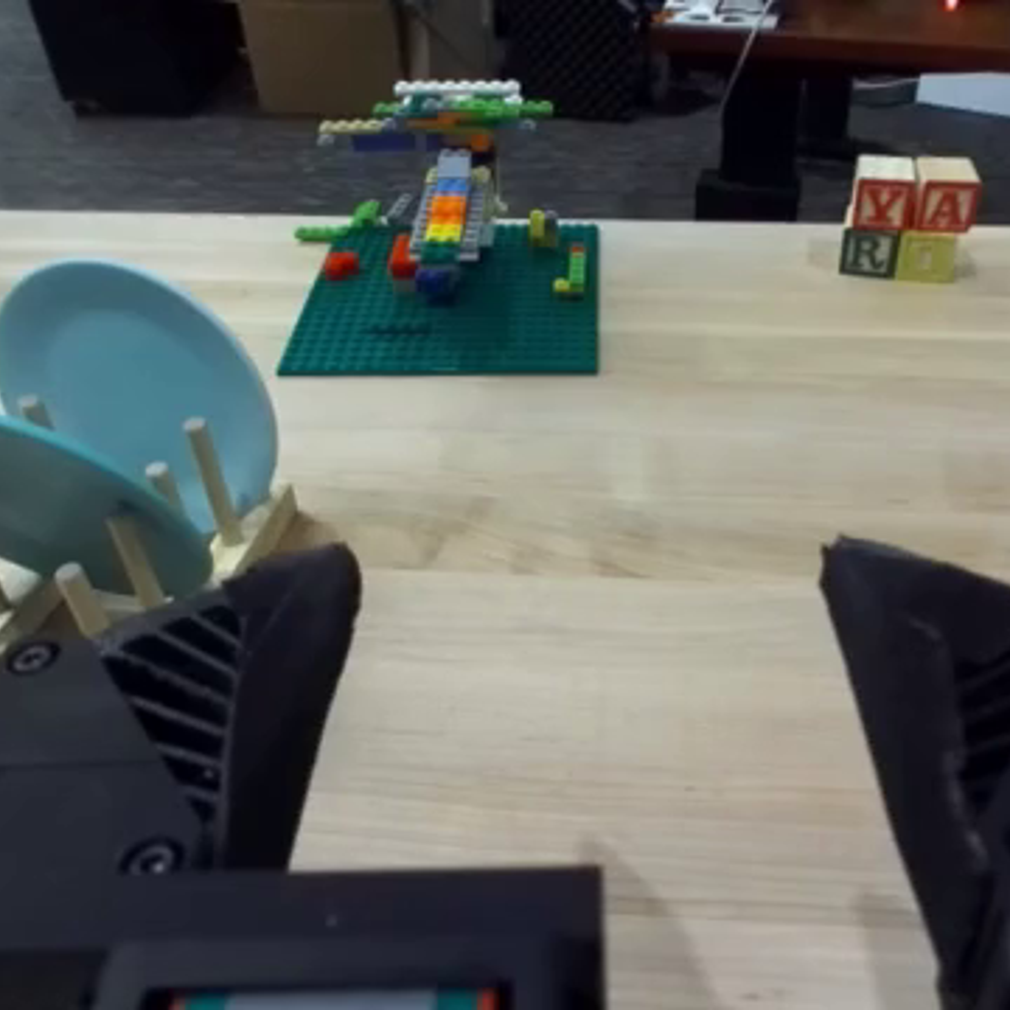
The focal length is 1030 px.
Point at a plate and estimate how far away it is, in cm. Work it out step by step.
Location: (113, 349)
Endpoints: (6, 298), (274, 461)
Apparent span = sqrt((274 - 6)^2 + (461 - 298)^2) = 314 px
Actual span ≈ 10.9 cm
Depth = focal length * actual span / apparent span = 1030 * 10.9 / 314 = 35.8 cm
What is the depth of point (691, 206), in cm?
264.4
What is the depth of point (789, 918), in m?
0.294
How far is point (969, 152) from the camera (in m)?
2.769
